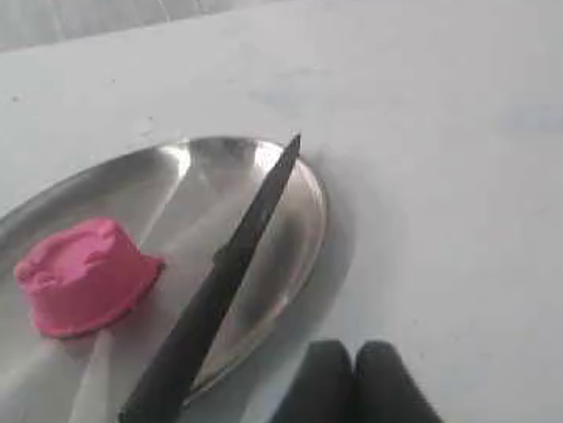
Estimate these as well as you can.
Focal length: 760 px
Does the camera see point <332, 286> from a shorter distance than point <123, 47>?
yes
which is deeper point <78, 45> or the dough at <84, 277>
point <78, 45>
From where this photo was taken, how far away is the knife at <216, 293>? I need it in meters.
0.395 meters
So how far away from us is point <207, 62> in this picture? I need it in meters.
0.701 meters
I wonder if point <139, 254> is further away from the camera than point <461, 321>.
yes
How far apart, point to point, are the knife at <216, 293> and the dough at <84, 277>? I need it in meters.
0.077 meters
